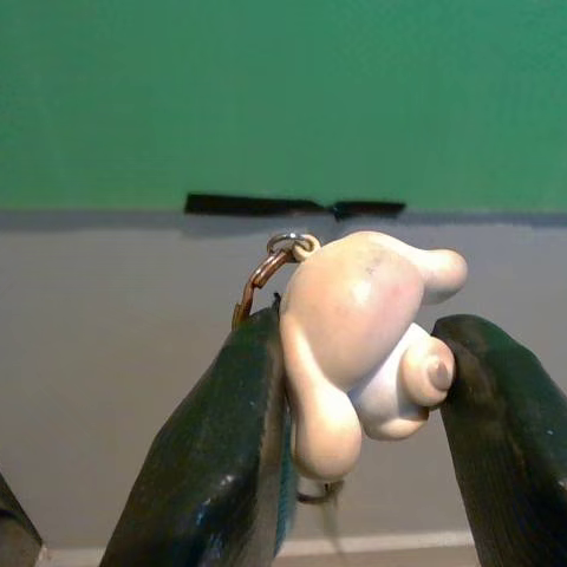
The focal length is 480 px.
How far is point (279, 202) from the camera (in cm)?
35.9
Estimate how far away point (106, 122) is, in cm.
31.1
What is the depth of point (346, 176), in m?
0.351
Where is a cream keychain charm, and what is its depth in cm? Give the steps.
Location: (359, 343)
Endpoints: (325, 480), (359, 233)
Apparent size = √((359 − 325)² + (480 − 233)²) = 249 px
Real size ≈ 4.4 cm
Depth = focal length × real size ÷ apparent size = 480 × 4.4 ÷ 249 = 8.5 cm
